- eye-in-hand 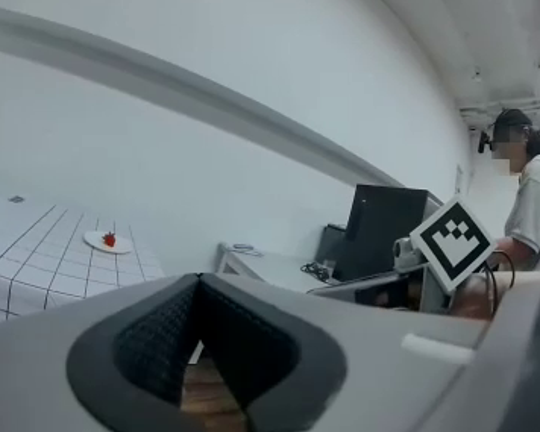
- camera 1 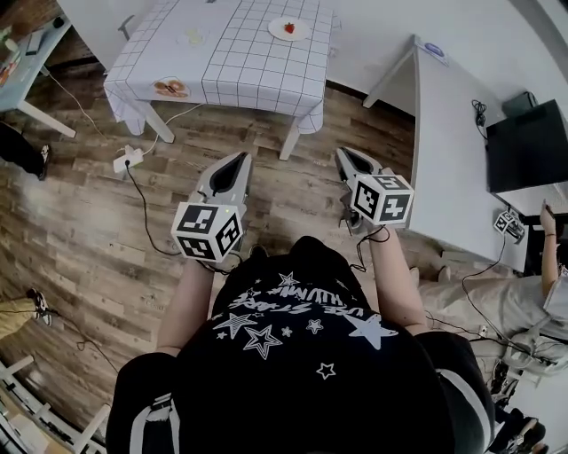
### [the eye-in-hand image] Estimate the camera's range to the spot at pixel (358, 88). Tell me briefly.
Somewhere near 1411 mm.

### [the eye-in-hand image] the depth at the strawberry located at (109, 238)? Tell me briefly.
I'd say 561 mm.

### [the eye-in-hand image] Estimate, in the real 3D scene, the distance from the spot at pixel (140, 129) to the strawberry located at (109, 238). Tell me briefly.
Around 543 mm, point to point.

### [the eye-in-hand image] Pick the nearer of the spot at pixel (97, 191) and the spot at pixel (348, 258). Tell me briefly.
Looks like the spot at pixel (97, 191).

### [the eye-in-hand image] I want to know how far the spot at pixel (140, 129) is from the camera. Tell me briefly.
I'd say 836 mm.

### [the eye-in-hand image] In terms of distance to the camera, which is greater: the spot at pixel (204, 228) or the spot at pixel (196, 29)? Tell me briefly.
The spot at pixel (204, 228) is deeper.

